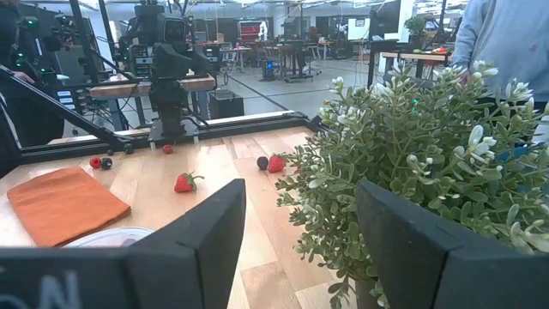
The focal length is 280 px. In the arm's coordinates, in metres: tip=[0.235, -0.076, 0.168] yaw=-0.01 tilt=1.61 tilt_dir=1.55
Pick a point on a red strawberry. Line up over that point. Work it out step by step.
Red strawberry: pixel (273, 168)
Spot straight below the gripper: below the picture
Gap right in the picture ≈ -0.018 m
Gap up in the picture ≈ 0.407 m
Picture right, in the arm's axes = (cos(yaw), sin(yaw)) = (cos(-0.01), sin(-0.01)) = (1.000, -0.010)
Picture up, in the arm's axes = (-sin(yaw), cos(yaw)) = (0.010, 1.000)
Move = gap right * picture right + gap up * picture up = -0.018 * (1.000, -0.010) + 0.407 * (0.010, 1.000) = (-0.014, 0.407) m
Target = tip + move = (0.235, -0.076) + (-0.014, 0.407) = (0.221, 0.331) m
Length of the move = sqrt((-0.014)^2 + 0.407^2) = 0.407 m
Lined up to begin with (within 0.02 m)? 0.407 >= 0.02, so no
